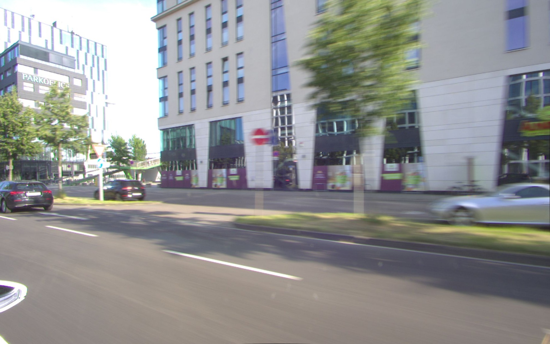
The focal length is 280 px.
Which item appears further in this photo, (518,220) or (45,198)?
(45,198)

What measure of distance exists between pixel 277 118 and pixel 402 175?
11.4 meters

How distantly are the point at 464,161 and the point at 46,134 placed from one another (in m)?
26.0

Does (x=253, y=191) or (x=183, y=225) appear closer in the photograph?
(x=183, y=225)

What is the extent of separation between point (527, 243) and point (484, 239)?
698mm

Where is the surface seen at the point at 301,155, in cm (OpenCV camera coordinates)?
(224, -178, 2377)

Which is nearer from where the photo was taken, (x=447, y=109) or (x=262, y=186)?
(x=447, y=109)

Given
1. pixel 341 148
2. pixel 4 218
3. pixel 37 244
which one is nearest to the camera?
pixel 37 244

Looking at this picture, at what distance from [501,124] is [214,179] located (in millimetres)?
23656

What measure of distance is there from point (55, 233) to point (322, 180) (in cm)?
1819

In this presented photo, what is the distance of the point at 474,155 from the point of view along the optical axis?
17383mm

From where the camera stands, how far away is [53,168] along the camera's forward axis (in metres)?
59.0

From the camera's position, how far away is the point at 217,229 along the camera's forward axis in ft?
28.2

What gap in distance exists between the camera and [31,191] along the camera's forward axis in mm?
12619

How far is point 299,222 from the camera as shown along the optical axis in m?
8.71

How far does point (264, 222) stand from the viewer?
856cm

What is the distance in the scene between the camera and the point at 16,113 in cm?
2379

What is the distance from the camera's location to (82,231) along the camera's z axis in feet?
26.4

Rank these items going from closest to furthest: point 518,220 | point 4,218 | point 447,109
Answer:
point 518,220 → point 4,218 → point 447,109

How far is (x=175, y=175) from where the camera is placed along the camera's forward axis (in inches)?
1287

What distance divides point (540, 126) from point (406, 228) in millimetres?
14583

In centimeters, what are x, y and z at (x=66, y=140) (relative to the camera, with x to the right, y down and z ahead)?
(-1475, -252, 1983)

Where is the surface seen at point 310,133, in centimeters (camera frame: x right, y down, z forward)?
(291, -348, 2326)
